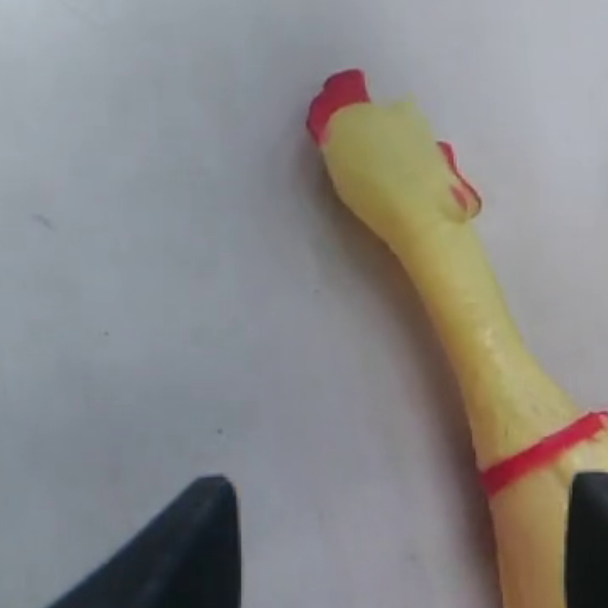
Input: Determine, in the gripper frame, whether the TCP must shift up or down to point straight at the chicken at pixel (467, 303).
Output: down
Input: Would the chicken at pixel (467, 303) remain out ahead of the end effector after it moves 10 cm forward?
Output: yep
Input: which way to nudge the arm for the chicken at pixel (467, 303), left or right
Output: right
